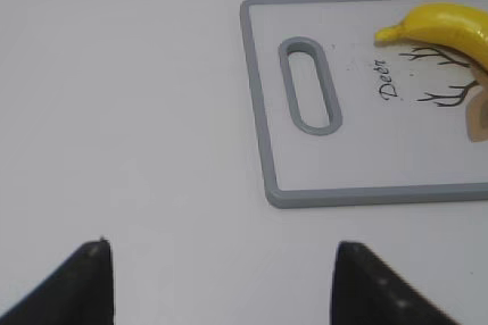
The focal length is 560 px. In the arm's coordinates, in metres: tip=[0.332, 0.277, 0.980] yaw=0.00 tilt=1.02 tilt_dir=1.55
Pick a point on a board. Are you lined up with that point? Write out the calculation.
Board: at (269, 152)
Going straight down, the gripper lands: below the image
Gap right in the image ≈ 0.047 m
Gap up in the image ≈ 0.201 m
Image right, in the arm's axes = (cos(yaw), sin(yaw)) = (cos(0.00), sin(0.00)) = (1.000, 0.000)
Image up, in the arm's axes = (-sin(yaw), cos(yaw)) = (0.000, 1.000)
Move = gap right * image right + gap up * image up = 0.047 * (1.000, 0.000) + 0.201 * (0.000, 1.000) = (0.047, 0.201) m
Target = tip + move = (0.332, 0.277) + (0.047, 0.201) = (0.379, 0.478) m
Length of the move = sqrt(0.047^2 + 0.201^2) = 0.206 m
Lined up (within 0.02 m)? 0.206 >= 0.02, so no
